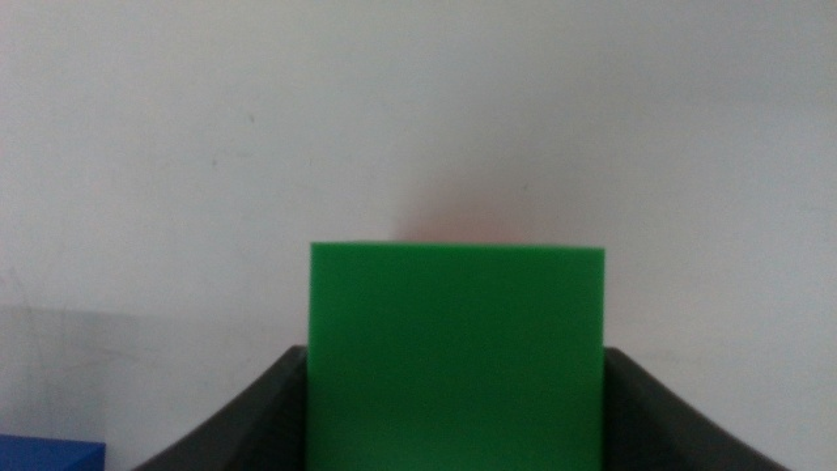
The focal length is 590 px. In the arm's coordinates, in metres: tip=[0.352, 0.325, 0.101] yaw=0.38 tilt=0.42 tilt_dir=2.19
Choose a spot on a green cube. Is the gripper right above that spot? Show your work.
Green cube: pixel (457, 353)
Going straight down, the gripper lands at: (451, 391)
Offset right in the picture ~ 0.001 m
Offset up in the picture ~ 0.009 m
Picture right, in the arm's axes = (cos(yaw), sin(yaw)) = (cos(0.38), sin(0.38)) = (0.929, 0.371)
Picture up, in the arm's axes = (-sin(yaw), cos(yaw)) = (-0.371, 0.929)
Move = offset right * picture right + offset up * picture up = 0.001 * (0.929, 0.371) + 0.009 * (-0.371, 0.929) = (-0.002, 0.009) m
Goal = tip + move = (0.352, 0.325) + (-0.002, 0.009) = (0.350, 0.334) m
Distance to move = sqrt((-0.002)**2 + 0.009**2) = 0.009 m
Lined up (within 0.02 m)? 0.009 < 0.02, so yes
